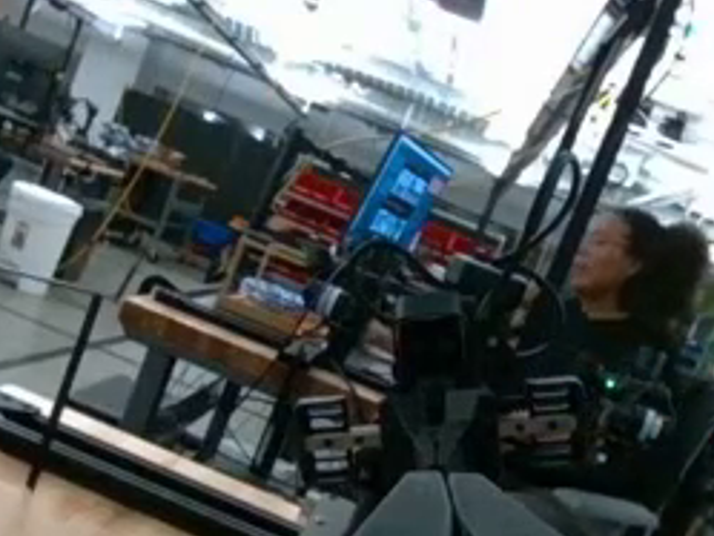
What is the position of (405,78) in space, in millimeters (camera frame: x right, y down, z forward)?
(272, -1026, 5206)

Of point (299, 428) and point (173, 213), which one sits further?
point (173, 213)

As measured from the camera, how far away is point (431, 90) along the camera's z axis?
5200mm

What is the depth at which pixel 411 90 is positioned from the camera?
17.112 ft

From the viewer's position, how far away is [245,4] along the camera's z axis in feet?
17.317

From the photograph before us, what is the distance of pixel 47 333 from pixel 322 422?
13.891 ft

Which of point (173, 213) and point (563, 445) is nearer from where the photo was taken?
point (563, 445)

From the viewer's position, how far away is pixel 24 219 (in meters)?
5.128

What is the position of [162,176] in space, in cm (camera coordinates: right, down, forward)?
(-109.2, -50.6, 531.4)

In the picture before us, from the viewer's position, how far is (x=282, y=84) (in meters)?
5.287

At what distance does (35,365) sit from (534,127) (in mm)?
2854

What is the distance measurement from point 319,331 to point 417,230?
1.275 m

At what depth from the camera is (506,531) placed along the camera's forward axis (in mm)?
84

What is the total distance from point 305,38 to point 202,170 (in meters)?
0.924

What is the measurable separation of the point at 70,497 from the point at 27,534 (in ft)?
0.654

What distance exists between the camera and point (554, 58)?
5.042 metres

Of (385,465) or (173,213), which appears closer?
(385,465)

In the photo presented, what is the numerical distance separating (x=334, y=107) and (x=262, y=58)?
0.479m

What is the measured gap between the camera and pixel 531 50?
198.97 inches

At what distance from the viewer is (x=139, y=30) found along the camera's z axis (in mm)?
5334

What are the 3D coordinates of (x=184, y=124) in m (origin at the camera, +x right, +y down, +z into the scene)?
(-0.958, -0.792, 5.312)
